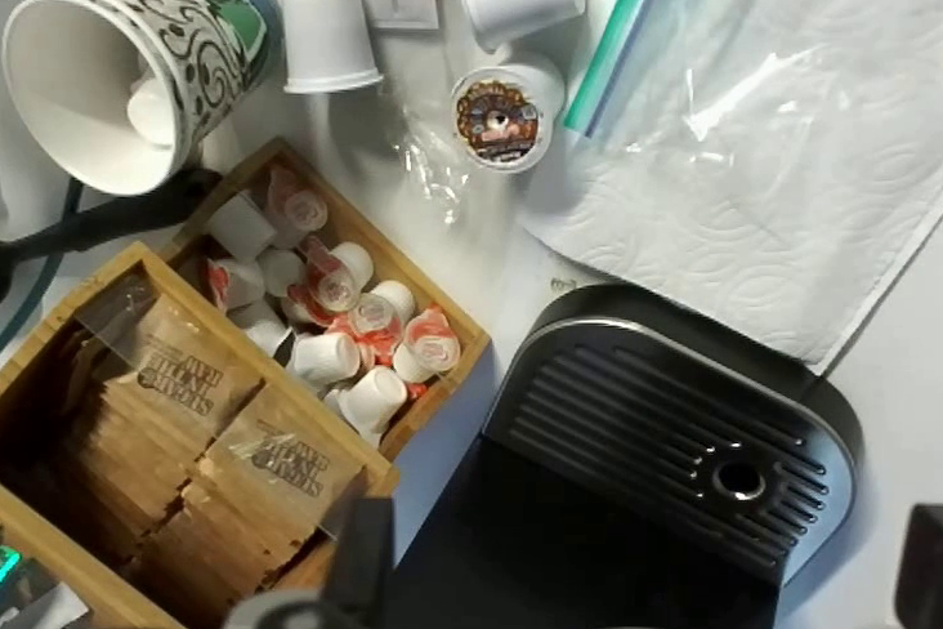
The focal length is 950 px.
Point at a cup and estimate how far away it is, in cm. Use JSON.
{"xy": [326, 26], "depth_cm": 45.1}
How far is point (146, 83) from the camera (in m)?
0.442
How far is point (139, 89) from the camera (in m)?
0.443
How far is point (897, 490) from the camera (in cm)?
52.8
